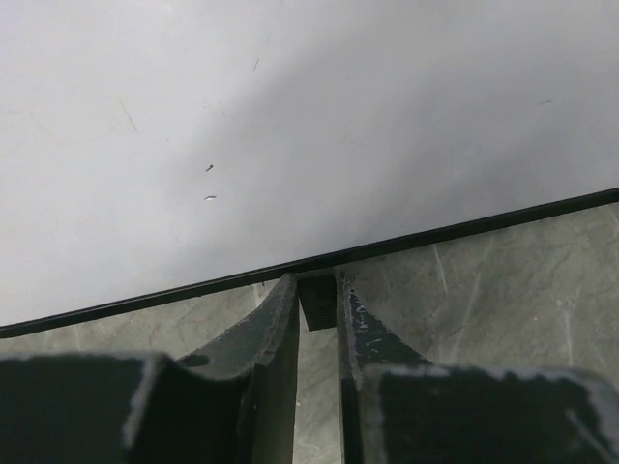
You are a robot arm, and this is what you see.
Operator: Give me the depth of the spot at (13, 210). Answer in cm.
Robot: 15.6 centimetres
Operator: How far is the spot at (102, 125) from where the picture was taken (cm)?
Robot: 14.6 centimetres
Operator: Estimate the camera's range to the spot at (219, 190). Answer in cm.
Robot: 15.5 centimetres
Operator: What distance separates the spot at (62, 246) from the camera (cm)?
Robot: 16.0 centimetres
